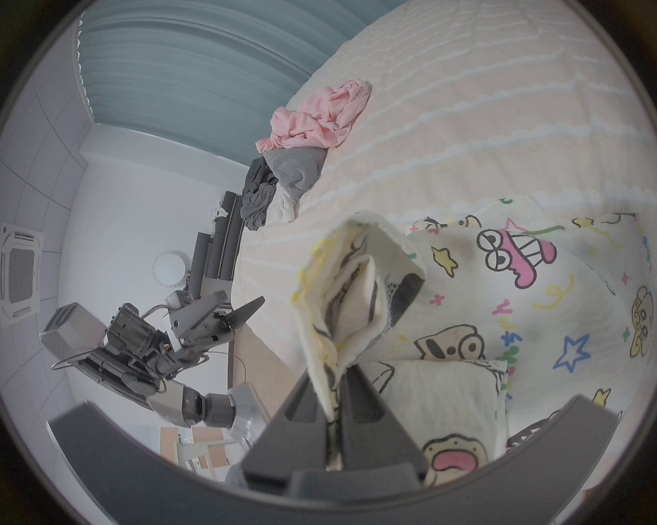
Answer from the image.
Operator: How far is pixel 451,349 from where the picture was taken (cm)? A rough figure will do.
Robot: 11
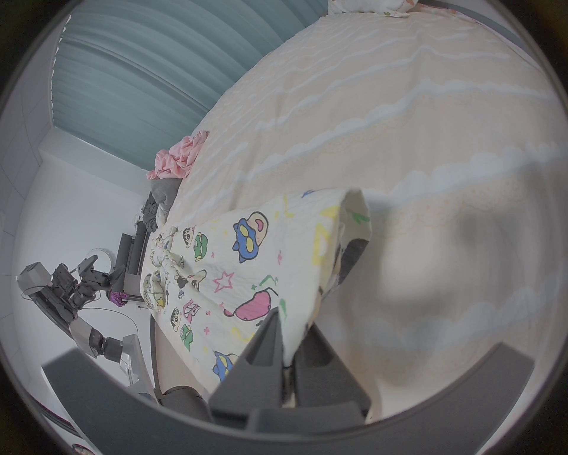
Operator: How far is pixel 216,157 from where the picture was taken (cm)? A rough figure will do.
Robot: 31
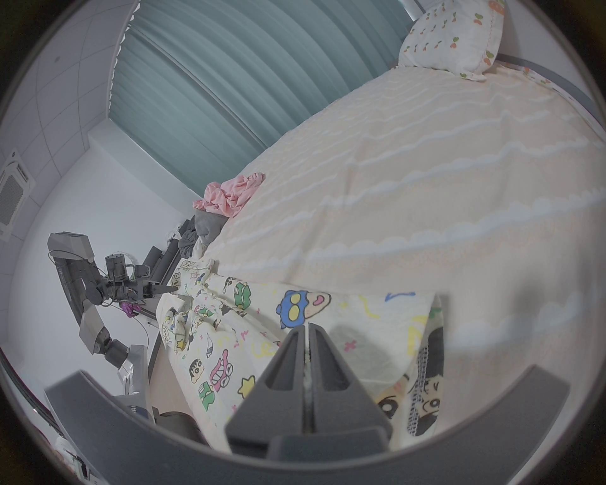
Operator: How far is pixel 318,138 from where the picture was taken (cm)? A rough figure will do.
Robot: 46
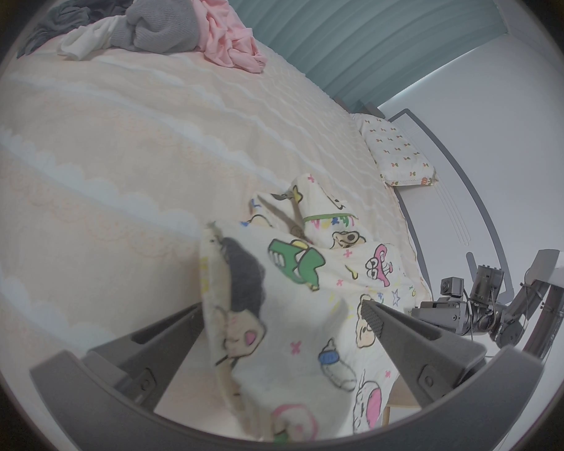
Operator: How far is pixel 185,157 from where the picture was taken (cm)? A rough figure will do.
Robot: 11
